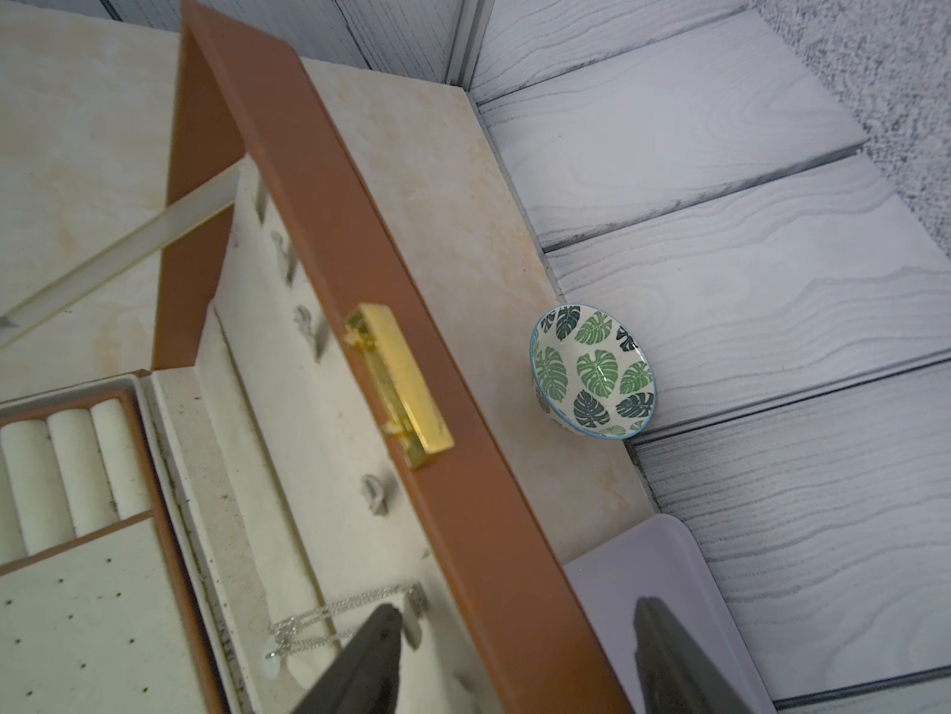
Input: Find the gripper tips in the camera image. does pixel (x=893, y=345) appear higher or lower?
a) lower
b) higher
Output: b)
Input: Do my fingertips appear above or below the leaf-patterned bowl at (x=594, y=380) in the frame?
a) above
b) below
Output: b)
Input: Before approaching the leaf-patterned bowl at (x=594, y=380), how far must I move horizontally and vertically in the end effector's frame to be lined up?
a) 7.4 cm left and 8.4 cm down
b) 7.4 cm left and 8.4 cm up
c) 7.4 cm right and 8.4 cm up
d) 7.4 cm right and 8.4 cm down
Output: d)
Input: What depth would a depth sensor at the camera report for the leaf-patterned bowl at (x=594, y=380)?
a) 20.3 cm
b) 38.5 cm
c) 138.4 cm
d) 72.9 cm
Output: b)
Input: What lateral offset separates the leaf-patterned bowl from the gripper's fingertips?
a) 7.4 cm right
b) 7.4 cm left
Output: a)
